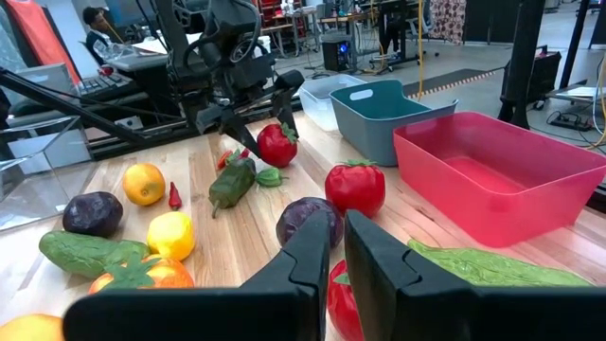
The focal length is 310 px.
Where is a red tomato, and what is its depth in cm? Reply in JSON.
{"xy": [354, 184], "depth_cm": 32.3}
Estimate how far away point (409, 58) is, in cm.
445.6
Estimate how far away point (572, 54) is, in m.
2.785
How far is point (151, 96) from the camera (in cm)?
95.3
